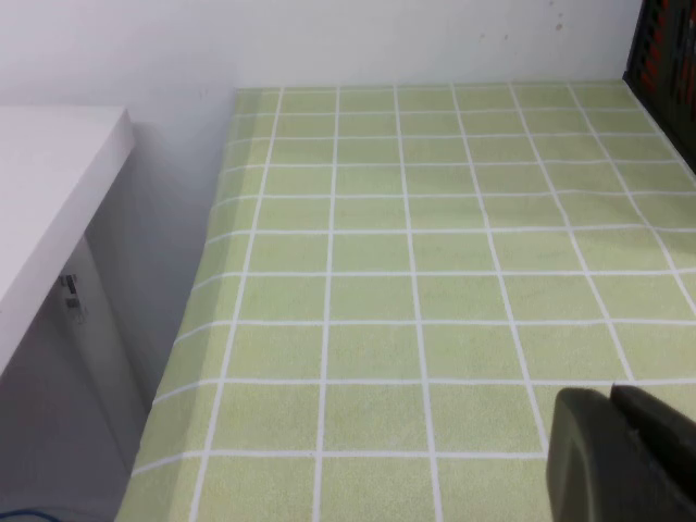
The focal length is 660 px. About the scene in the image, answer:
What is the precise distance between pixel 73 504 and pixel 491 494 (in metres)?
0.811

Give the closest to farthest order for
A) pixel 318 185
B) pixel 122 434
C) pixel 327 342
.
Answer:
1. pixel 327 342
2. pixel 318 185
3. pixel 122 434

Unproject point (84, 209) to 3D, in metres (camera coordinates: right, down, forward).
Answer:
(-0.204, -0.044, 0.509)

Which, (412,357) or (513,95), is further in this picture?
(513,95)

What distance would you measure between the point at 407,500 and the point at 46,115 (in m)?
0.483

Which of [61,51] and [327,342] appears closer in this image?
[327,342]

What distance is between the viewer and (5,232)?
17.53 inches

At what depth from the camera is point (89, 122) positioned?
57.1cm

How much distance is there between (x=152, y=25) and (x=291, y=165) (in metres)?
0.192

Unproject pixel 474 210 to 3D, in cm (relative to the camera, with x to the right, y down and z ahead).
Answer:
(8.2, -3.7, 43.7)

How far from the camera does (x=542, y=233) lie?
1.366ft

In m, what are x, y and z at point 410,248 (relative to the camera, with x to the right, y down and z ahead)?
(0.037, -0.011, 0.405)

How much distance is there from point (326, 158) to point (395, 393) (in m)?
0.231

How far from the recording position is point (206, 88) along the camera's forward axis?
23.41 inches

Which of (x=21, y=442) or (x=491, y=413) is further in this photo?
(x=21, y=442)

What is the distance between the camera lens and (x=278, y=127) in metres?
0.534

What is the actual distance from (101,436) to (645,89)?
0.711 m

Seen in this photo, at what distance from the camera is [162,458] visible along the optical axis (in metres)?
0.288

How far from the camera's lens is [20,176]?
504 millimetres

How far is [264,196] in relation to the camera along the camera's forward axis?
45.4cm

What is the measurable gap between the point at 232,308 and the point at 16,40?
36.6cm

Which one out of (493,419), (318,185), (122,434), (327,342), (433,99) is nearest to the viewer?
(493,419)

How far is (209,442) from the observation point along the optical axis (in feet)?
0.960
